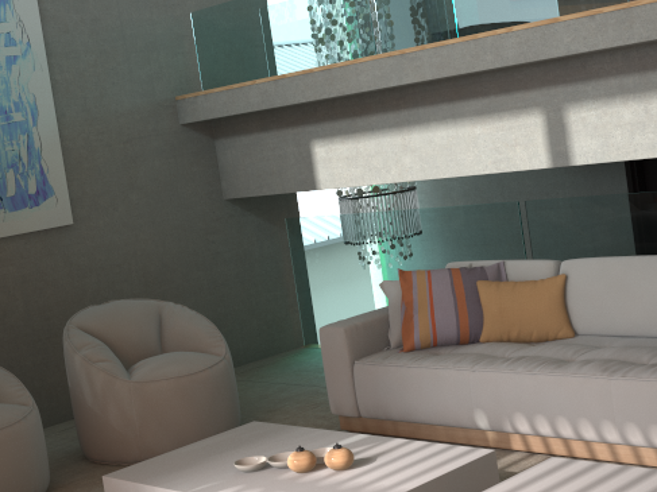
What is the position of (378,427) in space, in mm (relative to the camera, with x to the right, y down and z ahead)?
(250, 927, 6140)

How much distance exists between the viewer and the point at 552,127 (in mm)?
6497

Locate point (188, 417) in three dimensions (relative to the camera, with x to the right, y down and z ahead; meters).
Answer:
(-0.74, 0.90, 6.24)

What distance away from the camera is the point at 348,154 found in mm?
7571

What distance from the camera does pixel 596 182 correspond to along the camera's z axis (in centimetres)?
831

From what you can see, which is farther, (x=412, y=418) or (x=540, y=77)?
(x=540, y=77)

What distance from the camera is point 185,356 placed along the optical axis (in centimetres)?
643

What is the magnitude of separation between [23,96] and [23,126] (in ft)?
0.61

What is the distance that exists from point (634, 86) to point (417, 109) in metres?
1.42

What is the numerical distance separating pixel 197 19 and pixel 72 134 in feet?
4.24

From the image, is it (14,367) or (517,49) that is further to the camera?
(14,367)

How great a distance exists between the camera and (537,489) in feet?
13.9

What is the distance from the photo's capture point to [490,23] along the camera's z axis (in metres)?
6.55

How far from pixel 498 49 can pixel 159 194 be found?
2807 millimetres

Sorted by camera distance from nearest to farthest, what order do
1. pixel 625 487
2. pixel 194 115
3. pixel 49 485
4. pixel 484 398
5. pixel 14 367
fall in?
pixel 625 487
pixel 484 398
pixel 49 485
pixel 14 367
pixel 194 115

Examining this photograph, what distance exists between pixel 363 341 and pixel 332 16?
2217 millimetres

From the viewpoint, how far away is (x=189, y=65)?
8315 mm

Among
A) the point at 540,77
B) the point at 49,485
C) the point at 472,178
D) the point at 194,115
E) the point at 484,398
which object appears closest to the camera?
the point at 484,398

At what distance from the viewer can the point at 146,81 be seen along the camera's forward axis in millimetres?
8046

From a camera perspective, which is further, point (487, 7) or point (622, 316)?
point (487, 7)

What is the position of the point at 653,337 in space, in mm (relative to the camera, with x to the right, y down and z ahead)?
(1520, 428, 5744)

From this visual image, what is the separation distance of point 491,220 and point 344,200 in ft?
5.54

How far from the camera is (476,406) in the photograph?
561 cm
